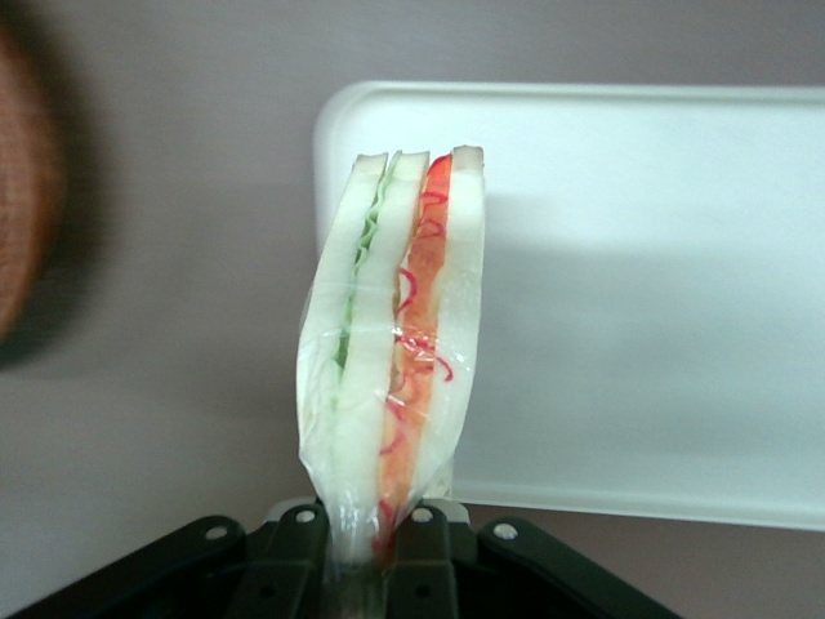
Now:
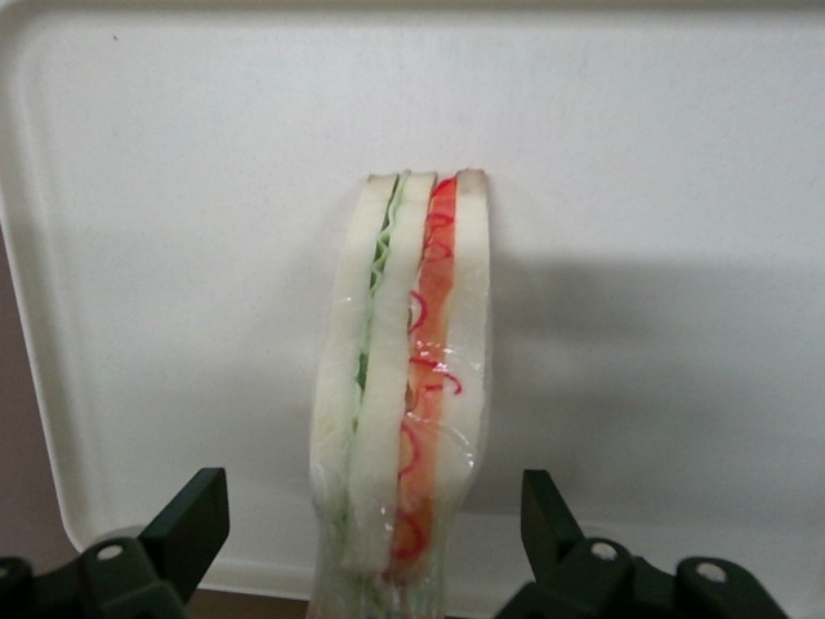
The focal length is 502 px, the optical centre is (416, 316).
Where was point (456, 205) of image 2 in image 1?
moved
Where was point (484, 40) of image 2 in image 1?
[683, 118]
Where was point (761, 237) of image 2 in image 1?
out of view
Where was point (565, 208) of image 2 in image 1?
[726, 229]
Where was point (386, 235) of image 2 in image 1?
moved
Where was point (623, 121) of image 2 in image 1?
[773, 172]
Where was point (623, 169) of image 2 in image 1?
[769, 204]
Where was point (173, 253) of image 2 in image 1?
hidden
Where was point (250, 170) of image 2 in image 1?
[506, 201]
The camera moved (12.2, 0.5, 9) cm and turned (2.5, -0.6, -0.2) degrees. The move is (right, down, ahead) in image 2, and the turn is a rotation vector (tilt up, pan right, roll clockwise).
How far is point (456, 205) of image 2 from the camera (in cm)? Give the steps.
Match in image 1: it moved, so can't triangulate
Depth by eye ≈ 17.7 cm
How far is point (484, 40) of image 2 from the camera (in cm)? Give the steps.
Match in image 1: (683, 118)
Lens distortion: small
Corrected for the turn = (683, 118) rotated by (-2.5, 0.6, 0.2) degrees = (686, 143)
Parallax in x = 686 − 484 = 202 px
Pixels from centre = 686 − 416 = 270 px
Depth = (focal length × move right − pixels from centre × move ahead) ÷ parallax = (502 × 12.2 − 270 × 9) ÷ 202 = (6124.4 − 2430) ÷ 202 = 3694.4 ÷ 202 = 18.3 cm
